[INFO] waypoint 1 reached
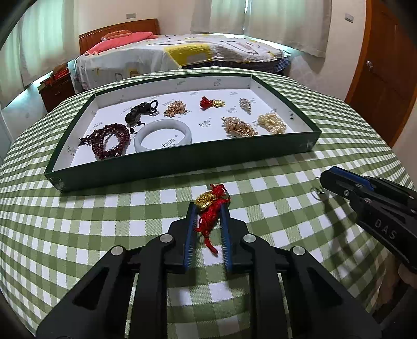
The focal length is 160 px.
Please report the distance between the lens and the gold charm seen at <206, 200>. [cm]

13.1 centimetres

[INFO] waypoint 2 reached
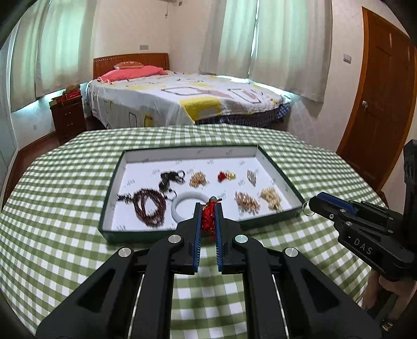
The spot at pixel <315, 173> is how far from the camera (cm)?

39.0 centimetres

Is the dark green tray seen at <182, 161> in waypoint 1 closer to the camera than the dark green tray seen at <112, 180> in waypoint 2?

yes

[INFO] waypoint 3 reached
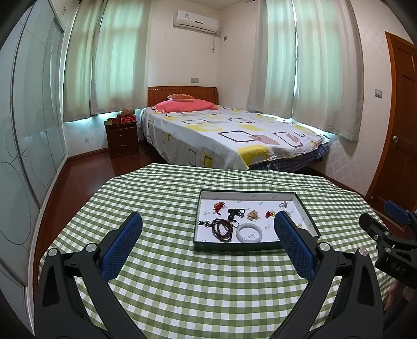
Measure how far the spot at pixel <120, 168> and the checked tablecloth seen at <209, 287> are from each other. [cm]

188.3 centimetres

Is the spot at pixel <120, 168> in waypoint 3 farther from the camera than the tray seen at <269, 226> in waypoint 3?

yes

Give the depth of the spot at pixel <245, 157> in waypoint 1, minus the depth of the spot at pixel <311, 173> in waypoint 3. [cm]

-158.8 centimetres

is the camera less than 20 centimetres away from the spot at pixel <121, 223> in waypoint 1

yes

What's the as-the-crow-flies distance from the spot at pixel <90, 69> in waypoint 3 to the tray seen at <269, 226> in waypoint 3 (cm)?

262.4 centimetres

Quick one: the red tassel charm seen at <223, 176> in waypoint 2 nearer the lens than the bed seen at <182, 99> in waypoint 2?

yes

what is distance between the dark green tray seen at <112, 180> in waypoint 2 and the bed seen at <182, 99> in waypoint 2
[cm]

47.4 centimetres

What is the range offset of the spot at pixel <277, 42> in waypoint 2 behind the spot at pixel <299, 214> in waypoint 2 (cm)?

95.1 centimetres

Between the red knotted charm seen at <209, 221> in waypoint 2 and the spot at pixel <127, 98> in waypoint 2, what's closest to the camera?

the red knotted charm seen at <209, 221> in waypoint 2

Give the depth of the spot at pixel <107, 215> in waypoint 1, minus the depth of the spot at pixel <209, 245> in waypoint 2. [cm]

-8.9 centimetres

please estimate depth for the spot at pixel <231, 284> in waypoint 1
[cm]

9.2 centimetres

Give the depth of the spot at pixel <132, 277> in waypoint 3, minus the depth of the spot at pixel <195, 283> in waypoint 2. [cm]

9.2 centimetres

